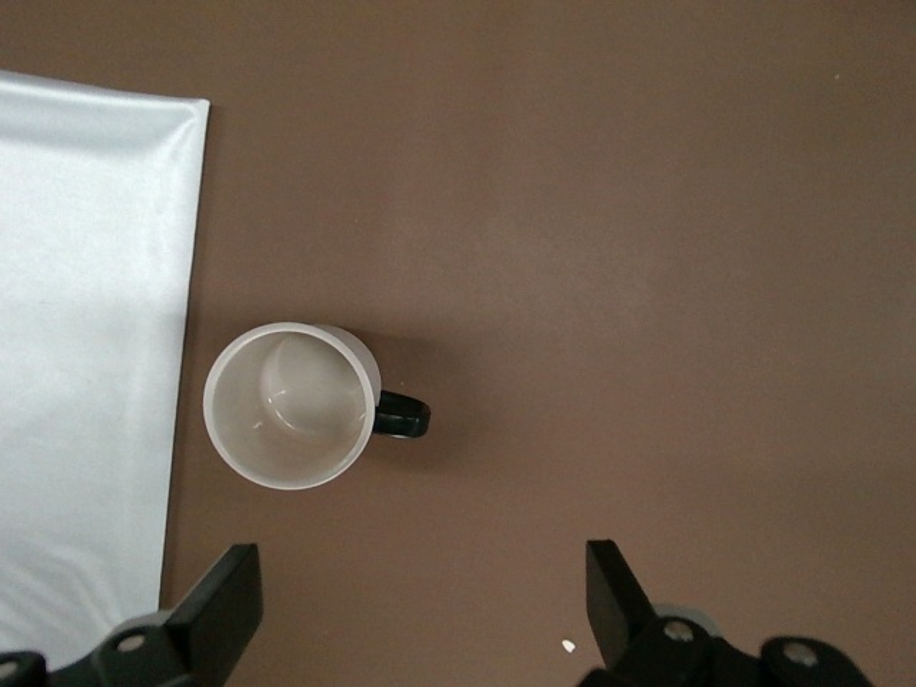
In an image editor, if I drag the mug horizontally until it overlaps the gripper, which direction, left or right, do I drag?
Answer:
Right.
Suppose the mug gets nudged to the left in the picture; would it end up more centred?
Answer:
No.
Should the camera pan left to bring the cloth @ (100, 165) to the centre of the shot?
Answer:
Yes.
